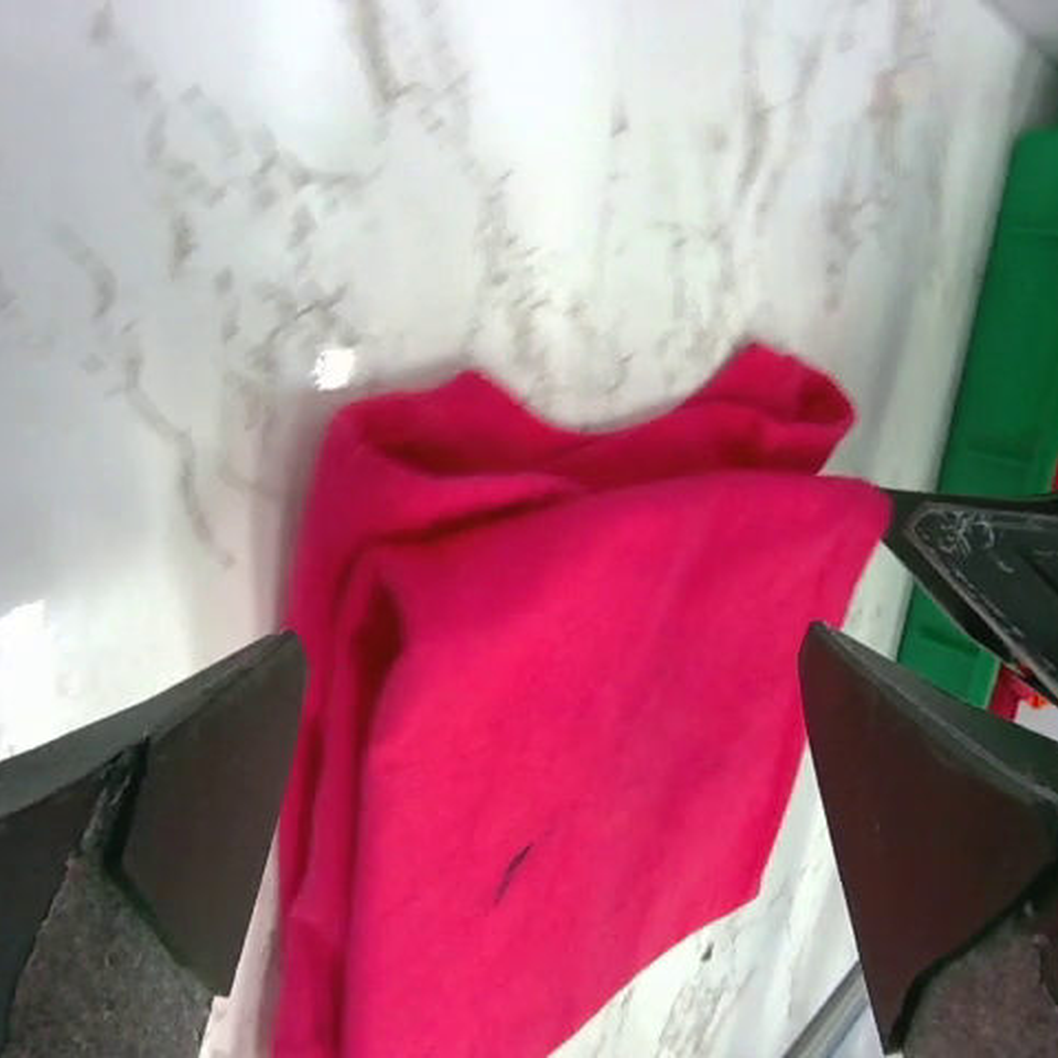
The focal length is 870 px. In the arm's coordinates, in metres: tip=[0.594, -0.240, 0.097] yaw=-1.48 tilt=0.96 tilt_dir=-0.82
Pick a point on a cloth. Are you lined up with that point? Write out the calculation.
Cloth: pixel (552, 622)
Going straight down, the gripper lands at: (403, 581)
Offset right in the picture ≈ 0.041 m
Offset up in the picture ≈ -0.024 m
Picture right, in the arm's axes = (cos(yaw), sin(yaw)) = (cos(-1.48), sin(-1.48)) = (0.091, -0.996)
Picture up, in the arm's axes = (-sin(yaw), cos(yaw)) = (0.996, 0.091)
Move = offset right · picture right + offset up · picture up = 0.041 · (0.091, -0.996) + (-0.024) · (0.996, 0.091) = (-0.020, -0.043) m
New position = tip + move = (0.594, -0.240) + (-0.020, -0.043) = (0.574, -0.283) m
Distance to move = √((-0.020)² + (-0.043)²) = 0.047 m
Lined up (within 0.02 m)? 0.047 ≥ 0.02, so no
